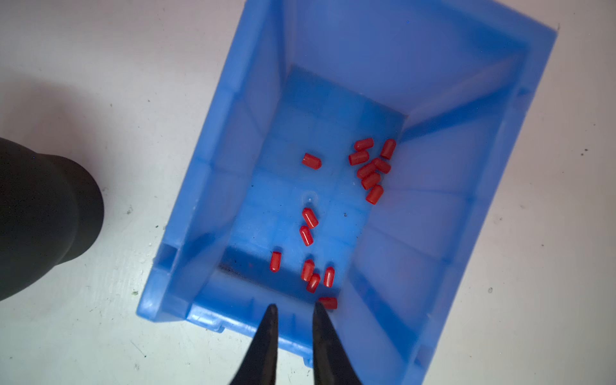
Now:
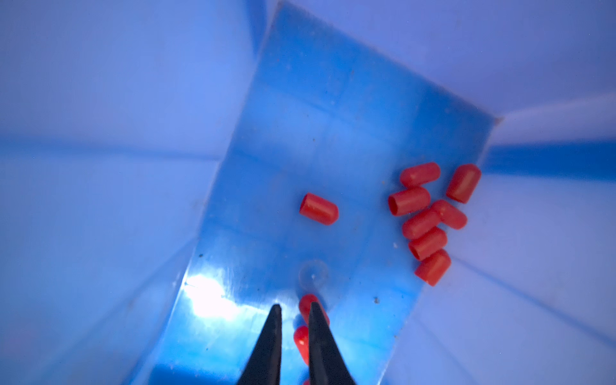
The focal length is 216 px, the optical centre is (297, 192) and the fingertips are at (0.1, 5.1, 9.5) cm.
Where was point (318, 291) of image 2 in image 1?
[312, 207]
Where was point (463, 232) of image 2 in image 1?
[389, 174]
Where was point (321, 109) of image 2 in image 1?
[312, 113]
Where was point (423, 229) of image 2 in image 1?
[367, 172]
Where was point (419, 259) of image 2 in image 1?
[366, 190]
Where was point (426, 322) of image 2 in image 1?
[374, 225]
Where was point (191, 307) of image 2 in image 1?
[246, 213]
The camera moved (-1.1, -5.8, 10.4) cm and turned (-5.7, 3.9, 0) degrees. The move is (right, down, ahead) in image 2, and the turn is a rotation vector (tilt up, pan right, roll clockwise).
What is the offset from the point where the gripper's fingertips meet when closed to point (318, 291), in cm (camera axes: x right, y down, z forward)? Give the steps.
Match in image 1: (312, 207)
Lens distortion: small
Without the rotation = (312, 207) rotated by (5.7, -3.9, 0) degrees = (297, 185)
Parallax in y = 185 - 291 = -106 px
Pixels from centre = 185 - 192 = -7 px
Depth = (focal length * move down - pixels from centre * move ahead) / parallax = (216 * (-5.8) - (-7) * 10.4) / (-106) = (-1252.8 - (-72.8)) / (-106) = -1180 / (-106) = 11.1 cm
Right of the camera ≈ 1.0 cm
Down from the camera ≈ 4.8 cm
Offset = (right, down, depth) - fingertips = (1.0, 4.8, 11.1) - (0.1, 5.1, 9.5) = (0.9, -0.3, 1.6) cm
Would closing now pinch that exact spot? no
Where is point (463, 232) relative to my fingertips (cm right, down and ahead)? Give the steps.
Match in image 1: (389, 174)
Lens distortion: small
Without the rotation = (389, 174) rotated by (5.7, -3.9, 0) degrees = (373, 153)
Parallax in x = 373 - 463 = -90 px
Pixels from centre = 373 - 297 = 76 px
Depth = (focal length * move right - pixels from centre * move ahead) / parallax = (216 * (-1.1) - 76 * 10.4) / (-90) = (-237.6 - 790.4) / (-90) = -1028 / (-90) = 11.4 cm
Right of the camera = (x - centre x) * depth / focal length = (463 - 297) * 11.4 / 216 = 8.8 cm
Down from the camera = (y - centre y) * depth / focal length = (232 - 192) * 11.4 / 216 = 2.1 cm
Offset = (right, down, depth) - fingertips = (8.8, 2.1, 11.4) - (0.1, 5.1, 9.5) = (8.7, -3.0, 1.9) cm
Would closing now pinch that exact spot? no
